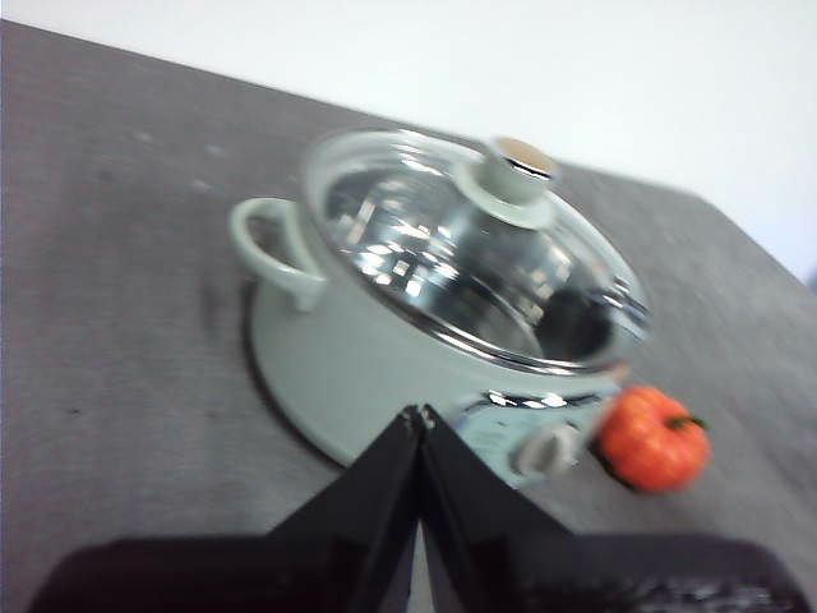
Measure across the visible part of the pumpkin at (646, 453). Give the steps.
Physical size ≈ 8.1 cm
Endpoints: (627, 486), (678, 401)
Size in the image = √((678 − 627)² + (486 − 401)²) = 99 px
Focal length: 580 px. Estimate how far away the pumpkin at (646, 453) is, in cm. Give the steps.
Distance from the camera = focal length × physical size / size in the image = 580 × 8.1 / 99 = 47.5 cm
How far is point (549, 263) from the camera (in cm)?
45.3
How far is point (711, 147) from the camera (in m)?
1.113
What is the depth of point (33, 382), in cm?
32.9
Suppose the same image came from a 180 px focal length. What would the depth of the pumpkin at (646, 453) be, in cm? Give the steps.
Distance from the camera = focal length × physical size / size in the image = 180 × 8.1 / 99 = 14.7 cm
